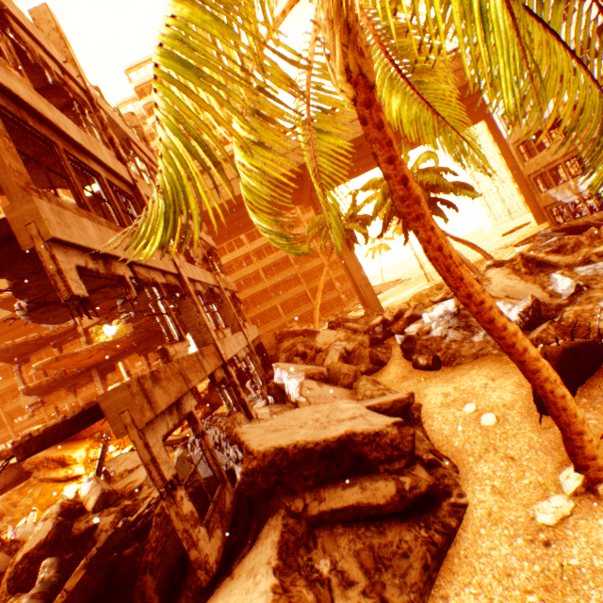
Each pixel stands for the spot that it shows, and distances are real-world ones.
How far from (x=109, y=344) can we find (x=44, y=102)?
1394 cm

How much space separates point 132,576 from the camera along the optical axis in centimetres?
587

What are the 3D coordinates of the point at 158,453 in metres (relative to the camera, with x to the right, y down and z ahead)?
(-2.09, 2.23, 4.41)

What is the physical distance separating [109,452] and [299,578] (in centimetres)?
1546

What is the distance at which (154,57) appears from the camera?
1809mm

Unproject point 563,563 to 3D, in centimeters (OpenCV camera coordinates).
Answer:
(305, 305, 351)

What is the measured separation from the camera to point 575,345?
5883mm

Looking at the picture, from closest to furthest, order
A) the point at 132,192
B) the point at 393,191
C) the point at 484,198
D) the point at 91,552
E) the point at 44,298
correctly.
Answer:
the point at 393,191 < the point at 91,552 < the point at 44,298 < the point at 132,192 < the point at 484,198

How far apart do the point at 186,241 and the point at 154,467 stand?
396 centimetres

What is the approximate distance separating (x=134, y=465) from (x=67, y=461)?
857 centimetres

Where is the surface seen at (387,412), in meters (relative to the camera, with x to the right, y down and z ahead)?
(2.03, 2.60, 7.09)

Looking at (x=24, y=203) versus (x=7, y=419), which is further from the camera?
(x=7, y=419)

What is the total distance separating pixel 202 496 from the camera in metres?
5.91

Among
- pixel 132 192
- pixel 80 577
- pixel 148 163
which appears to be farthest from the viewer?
pixel 148 163

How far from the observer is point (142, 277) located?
6.79 meters

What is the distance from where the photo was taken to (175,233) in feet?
5.31

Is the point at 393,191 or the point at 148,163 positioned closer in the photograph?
the point at 393,191

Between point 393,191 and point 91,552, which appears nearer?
point 393,191

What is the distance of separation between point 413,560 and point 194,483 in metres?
3.98

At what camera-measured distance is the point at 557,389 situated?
392 centimetres

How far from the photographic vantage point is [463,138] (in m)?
3.95

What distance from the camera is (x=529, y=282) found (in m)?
11.1

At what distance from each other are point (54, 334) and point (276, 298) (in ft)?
95.7
